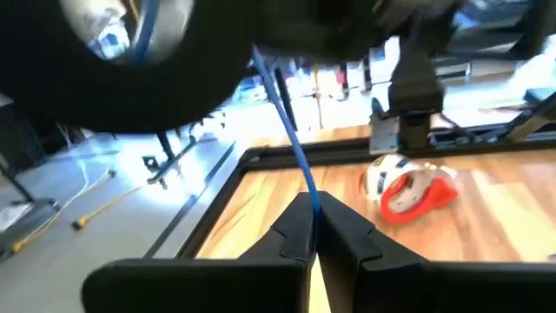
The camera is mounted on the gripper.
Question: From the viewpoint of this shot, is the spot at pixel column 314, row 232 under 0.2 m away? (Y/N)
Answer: Y

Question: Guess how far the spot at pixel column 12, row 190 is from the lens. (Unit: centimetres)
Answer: approximately 304.6 cm

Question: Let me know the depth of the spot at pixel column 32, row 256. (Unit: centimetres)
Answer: approximately 209.0 cm

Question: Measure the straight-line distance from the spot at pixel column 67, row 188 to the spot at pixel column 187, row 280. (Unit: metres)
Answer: approximately 3.768 m

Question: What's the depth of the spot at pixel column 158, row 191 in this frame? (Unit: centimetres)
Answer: approximately 246.5 cm

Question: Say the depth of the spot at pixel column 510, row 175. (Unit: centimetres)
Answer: approximately 42.6 cm

